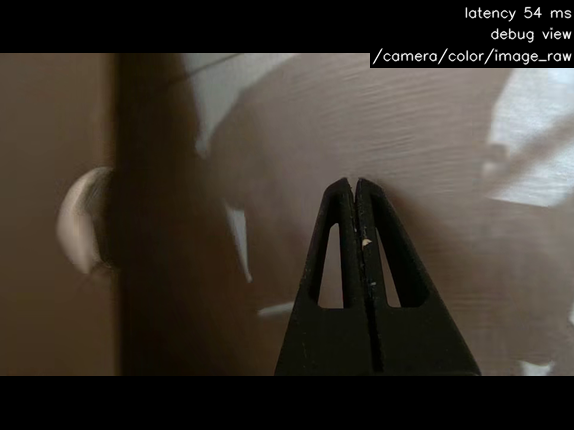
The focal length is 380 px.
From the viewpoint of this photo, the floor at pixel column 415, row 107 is 0.12 m away.
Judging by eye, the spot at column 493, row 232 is 0.12 m from the camera.
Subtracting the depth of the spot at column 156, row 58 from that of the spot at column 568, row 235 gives -0.07 m.
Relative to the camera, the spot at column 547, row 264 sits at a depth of 0.11 m.
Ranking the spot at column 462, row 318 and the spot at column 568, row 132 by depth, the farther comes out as the spot at column 462, row 318.
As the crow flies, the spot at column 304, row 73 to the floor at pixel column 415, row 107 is 0.04 m.
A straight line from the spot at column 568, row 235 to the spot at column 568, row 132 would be 0.03 m long.
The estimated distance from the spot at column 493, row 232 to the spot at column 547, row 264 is 0.02 m.
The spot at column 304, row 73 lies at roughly 0.14 m from the camera.
